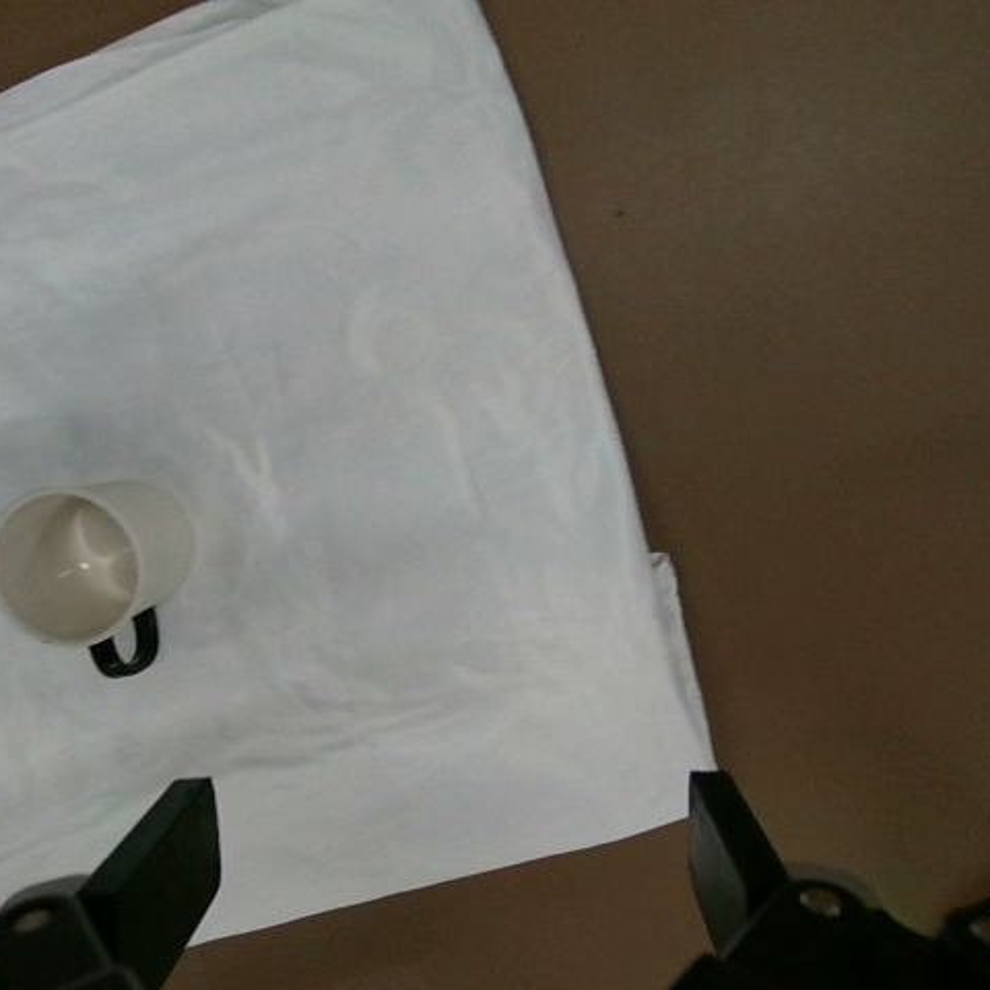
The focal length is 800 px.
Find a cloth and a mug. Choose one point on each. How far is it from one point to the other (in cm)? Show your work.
Cloth: at (361, 372), depth ≈ 53.1 cm
Mug: at (87, 564), depth ≈ 55.3 cm
Difference across the image ≈ 23.5 cm
Depth difference = 55.3 - 53.1 = 2.2 cm
Distance = √(difference across the image² + depth difference²) = √(23.5² + 2.2²) = 23.6 cm
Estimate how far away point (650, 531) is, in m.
0.55
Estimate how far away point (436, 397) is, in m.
0.53
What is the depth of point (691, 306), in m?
0.52
